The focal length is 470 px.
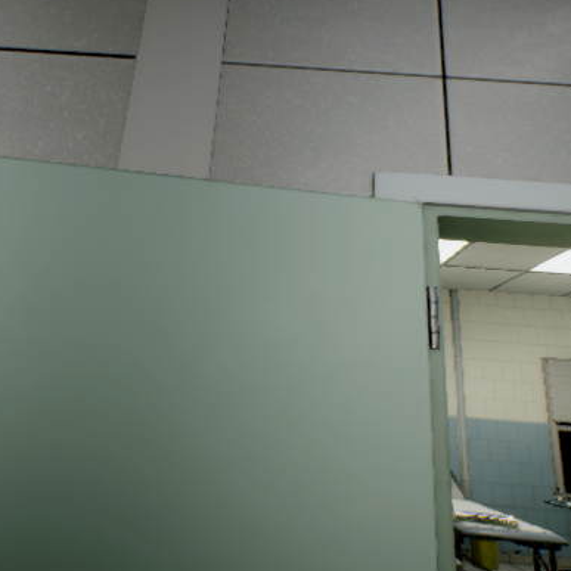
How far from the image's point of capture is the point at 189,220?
128 centimetres

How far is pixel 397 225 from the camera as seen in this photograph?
54.4 inches

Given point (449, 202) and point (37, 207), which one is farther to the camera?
point (449, 202)

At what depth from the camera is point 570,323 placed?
6.80 meters

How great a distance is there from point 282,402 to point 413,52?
4.31 ft

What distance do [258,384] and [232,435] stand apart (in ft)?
0.45

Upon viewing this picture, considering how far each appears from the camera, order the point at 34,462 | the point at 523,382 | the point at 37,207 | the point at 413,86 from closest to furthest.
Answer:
the point at 34,462
the point at 37,207
the point at 413,86
the point at 523,382

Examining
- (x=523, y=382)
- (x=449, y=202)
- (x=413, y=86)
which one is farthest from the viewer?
(x=523, y=382)

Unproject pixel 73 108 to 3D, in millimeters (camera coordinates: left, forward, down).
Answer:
(730, 1540, -609)

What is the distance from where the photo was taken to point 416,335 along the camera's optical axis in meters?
1.31

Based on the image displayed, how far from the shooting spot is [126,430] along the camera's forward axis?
112 centimetres

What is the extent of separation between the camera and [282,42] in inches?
65.5

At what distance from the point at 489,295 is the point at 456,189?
578cm

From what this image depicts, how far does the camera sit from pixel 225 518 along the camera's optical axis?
111cm

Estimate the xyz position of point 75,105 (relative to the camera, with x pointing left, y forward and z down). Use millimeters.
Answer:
(722, 1544, -621)

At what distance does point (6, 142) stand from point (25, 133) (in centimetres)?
7

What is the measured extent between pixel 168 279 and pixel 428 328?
743mm

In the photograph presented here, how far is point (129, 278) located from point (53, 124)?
71 centimetres

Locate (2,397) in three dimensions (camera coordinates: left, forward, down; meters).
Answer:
(0.68, 1.09, 0.27)

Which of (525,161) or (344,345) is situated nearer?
(344,345)

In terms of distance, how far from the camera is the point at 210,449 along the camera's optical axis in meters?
1.14

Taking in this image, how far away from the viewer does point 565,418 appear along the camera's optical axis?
6413 millimetres
